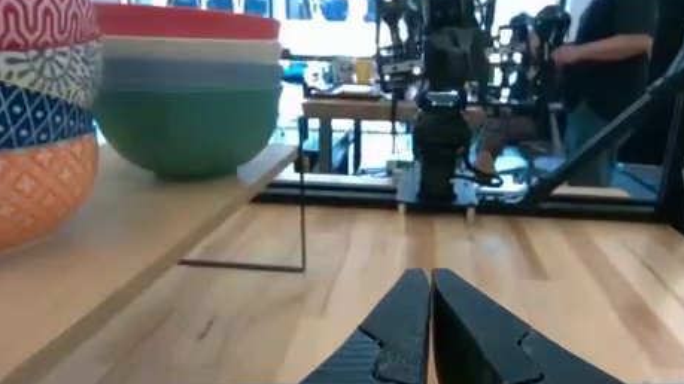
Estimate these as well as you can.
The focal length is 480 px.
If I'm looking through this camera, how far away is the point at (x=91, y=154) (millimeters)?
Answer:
263 millimeters
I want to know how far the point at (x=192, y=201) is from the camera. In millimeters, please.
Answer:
337 millimeters
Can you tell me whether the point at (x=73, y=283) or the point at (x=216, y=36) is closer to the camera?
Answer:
the point at (x=73, y=283)
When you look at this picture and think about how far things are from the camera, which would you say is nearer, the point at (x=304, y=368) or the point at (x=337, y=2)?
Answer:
the point at (x=304, y=368)
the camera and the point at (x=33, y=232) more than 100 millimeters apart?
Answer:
yes
